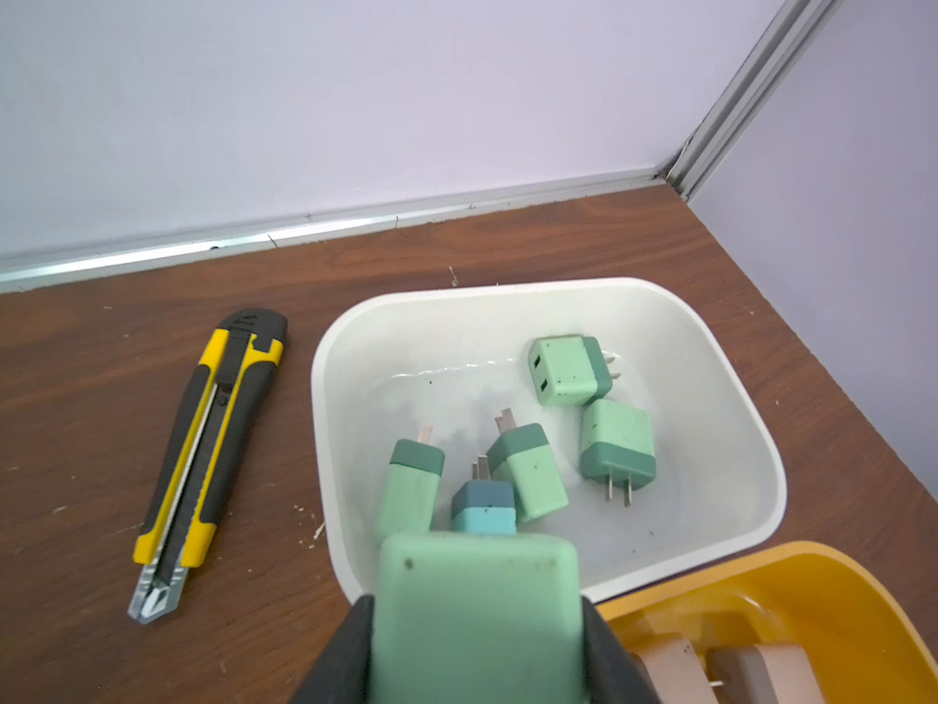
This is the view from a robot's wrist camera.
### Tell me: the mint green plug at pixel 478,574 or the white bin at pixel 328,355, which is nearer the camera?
the mint green plug

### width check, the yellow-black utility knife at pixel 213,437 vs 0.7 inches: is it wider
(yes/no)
yes

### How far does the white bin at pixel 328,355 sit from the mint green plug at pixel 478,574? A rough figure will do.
around 6 inches

